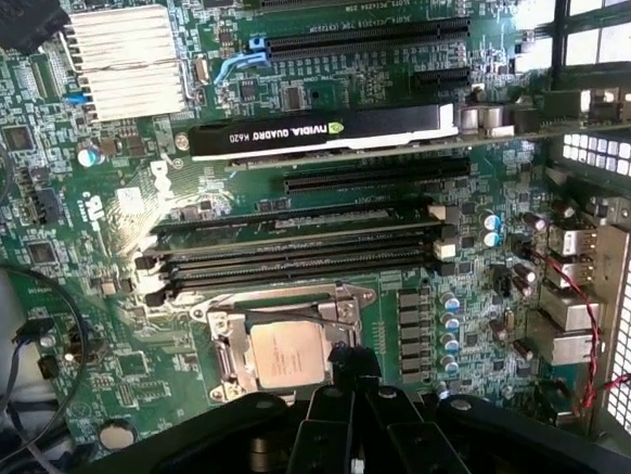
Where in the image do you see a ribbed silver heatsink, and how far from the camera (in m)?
[125, 61], 0.185 m

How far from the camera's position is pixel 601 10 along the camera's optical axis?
0.164 m

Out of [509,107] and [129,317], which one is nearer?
[509,107]

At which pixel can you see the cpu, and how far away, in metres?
(287, 356), 0.238 metres

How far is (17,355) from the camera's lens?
8.42 inches

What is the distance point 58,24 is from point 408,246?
17.4 centimetres

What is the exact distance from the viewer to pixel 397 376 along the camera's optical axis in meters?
0.253

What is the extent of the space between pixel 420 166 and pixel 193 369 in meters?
0.171

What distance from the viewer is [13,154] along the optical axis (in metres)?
0.206

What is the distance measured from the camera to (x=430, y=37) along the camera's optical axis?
18.4 centimetres

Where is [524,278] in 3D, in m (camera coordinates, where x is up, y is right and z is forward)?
(-0.022, 0.111, 0.224)

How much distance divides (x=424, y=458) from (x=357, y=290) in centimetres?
15.7

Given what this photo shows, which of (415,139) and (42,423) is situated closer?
(415,139)

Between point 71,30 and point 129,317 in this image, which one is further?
point 129,317

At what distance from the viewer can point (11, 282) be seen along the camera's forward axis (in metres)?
0.229

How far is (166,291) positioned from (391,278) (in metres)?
0.119

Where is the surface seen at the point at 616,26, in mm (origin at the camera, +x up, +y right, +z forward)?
(82, 117, 164)

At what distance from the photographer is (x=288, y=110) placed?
201 mm

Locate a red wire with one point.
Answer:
(594, 341)

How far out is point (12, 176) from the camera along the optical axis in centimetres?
19.7

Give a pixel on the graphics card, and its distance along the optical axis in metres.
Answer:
(320,135), 0.137 metres
